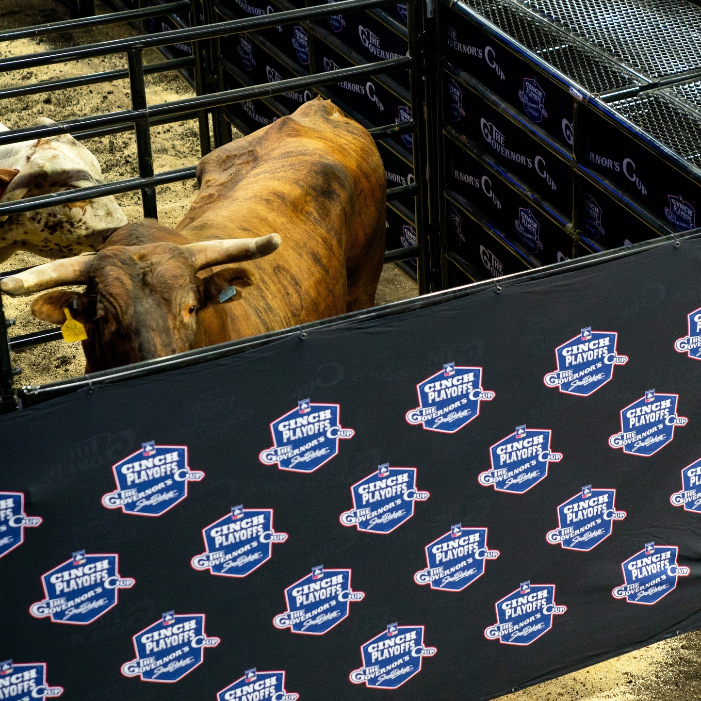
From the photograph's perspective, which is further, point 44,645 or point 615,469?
point 615,469

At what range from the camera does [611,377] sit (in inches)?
284

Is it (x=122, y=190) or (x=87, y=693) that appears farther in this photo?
(x=122, y=190)

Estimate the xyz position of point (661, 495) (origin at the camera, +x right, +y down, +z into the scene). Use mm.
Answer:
(1160, 538, 7879)

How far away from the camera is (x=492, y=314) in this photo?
21.7 ft

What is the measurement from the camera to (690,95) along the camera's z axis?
404 inches

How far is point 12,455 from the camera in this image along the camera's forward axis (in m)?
5.68

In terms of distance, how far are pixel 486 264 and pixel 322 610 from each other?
614cm

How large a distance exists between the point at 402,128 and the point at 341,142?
2.62 ft

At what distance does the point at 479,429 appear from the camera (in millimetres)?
6906

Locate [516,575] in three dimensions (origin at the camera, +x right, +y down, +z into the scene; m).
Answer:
(0.60, 0.81, 7.62)

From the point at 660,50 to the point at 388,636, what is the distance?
4.83m

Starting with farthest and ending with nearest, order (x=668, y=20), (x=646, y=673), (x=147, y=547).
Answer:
(x=668, y=20), (x=646, y=673), (x=147, y=547)

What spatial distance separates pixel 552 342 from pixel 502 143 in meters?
5.15

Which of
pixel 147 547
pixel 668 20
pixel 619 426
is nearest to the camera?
pixel 147 547

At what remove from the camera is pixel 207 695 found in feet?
22.8

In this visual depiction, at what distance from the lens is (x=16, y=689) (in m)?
6.28

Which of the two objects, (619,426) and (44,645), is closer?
(44,645)

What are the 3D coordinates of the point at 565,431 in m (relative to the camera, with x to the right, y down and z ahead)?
(0.73, 0.28, 7.23)

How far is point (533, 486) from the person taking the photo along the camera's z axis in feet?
24.1

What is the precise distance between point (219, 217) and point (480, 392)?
379 cm

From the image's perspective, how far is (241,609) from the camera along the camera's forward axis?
675 centimetres

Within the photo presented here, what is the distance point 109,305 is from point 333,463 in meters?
1.93
